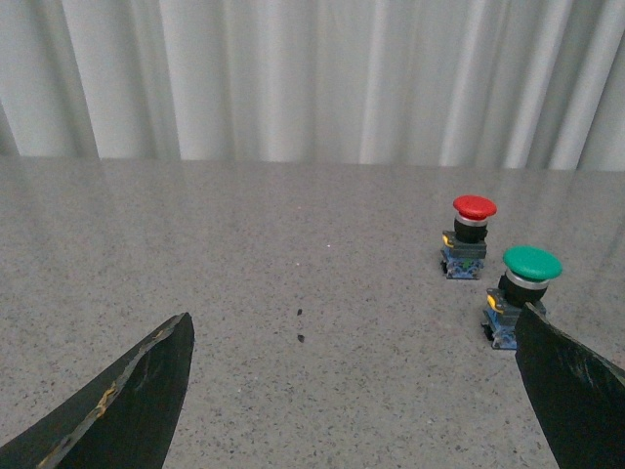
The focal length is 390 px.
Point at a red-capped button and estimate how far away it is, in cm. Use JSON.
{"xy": [474, 207], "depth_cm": 35.2}
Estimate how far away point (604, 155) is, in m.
0.67
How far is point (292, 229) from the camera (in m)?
0.47
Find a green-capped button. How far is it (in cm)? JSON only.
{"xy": [530, 263], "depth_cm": 27.3}
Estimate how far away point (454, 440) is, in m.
0.23
